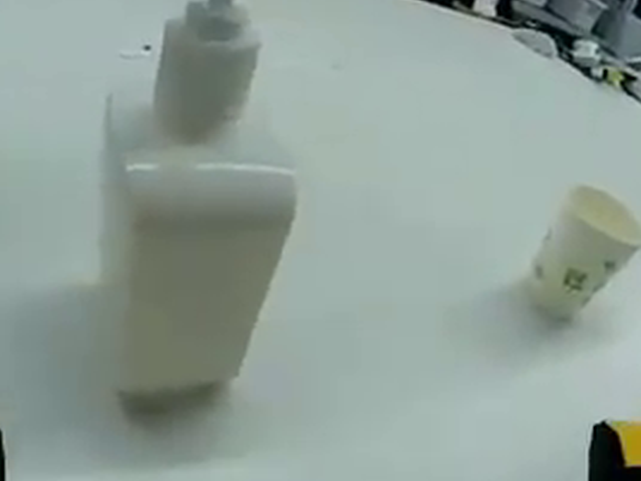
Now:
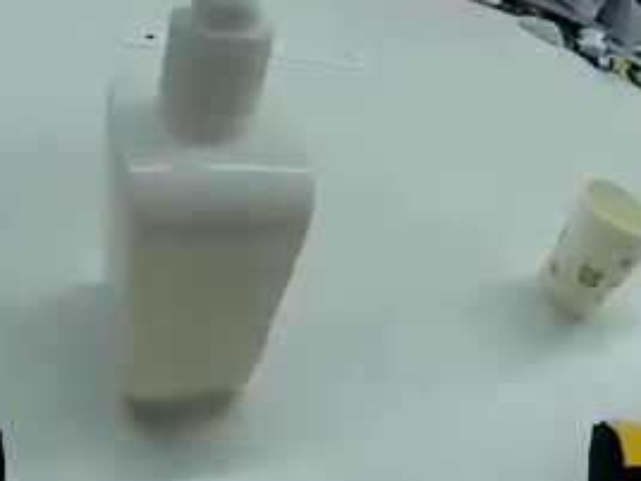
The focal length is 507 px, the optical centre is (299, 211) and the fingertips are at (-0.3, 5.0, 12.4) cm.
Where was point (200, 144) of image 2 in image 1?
[191, 147]
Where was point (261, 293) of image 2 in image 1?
[247, 288]
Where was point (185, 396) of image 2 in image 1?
[174, 388]
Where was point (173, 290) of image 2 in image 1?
[166, 281]
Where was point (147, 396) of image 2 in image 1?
[139, 389]
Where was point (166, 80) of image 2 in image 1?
[160, 87]
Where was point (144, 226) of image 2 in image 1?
[140, 222]
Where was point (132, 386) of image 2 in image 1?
[126, 380]
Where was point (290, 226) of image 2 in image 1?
[275, 222]
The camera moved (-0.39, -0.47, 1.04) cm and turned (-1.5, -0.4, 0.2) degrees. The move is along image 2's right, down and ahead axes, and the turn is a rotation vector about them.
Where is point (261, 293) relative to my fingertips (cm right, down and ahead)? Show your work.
In image 1: (247, 288)
Lens distortion: small
Without the rotation = (247, 288) rotated by (1.5, 0.4, -0.2) degrees = (251, 275)
Disparity in y = 275 - 293 = -18 px
Pixels from centre = 275 - 211 = 64 px
Depth = (focal length * move down - pixels from centre * move ahead) / disparity = (507 * (-0.47) - 64 * 1.04) / (-18) = (-238.29 - 66.56) / (-18) = -304.85 / (-18) = 16.9 cm
Right of the camera = (x - centre x) * depth / focal length = (261 - 299) * 16.9 / 507 = -1.3 cm
Down from the camera = (y - centre y) * depth / focal length = (293 - 211) * 16.9 / 507 = 2.7 cm
Offset = (right, down, depth) - fingertips = (-1.3, 2.7, 16.9) - (-0.3, 5.0, 12.4) = (-1.0, -2.3, 4.5) cm
Between the fingers? no
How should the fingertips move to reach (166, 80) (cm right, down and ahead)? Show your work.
In image 1: (160, 87)
Lens distortion: small
Without the rotation = (160, 87) rotated by (1.5, 0.4, -0.2) degrees = (162, 74)
Disparity in y = 74 - 80 = -6 px, too small to triangulate
Depth ~ 14.3 cm
Right of the camera ~ -4.0 cm
Down from the camera ~ -3.9 cm
Offset = (right, down, depth) - fingertips = (-4.0, -3.9, 14.3) - (-0.3, 5.0, 12.4) = (-3.7, -8.9, 1.9) cm
Between the fingers? no
